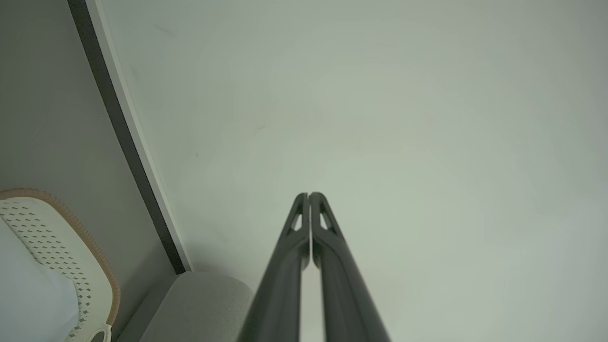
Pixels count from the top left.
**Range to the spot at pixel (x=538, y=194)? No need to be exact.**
25 in

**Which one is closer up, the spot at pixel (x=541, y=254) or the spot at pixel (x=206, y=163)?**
The spot at pixel (x=206, y=163)

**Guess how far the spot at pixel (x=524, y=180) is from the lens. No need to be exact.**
24 in

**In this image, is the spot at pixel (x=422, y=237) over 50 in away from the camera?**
No

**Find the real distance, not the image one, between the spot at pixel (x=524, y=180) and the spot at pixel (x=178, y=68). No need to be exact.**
36 in

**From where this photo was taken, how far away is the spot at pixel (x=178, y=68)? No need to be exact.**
20 in

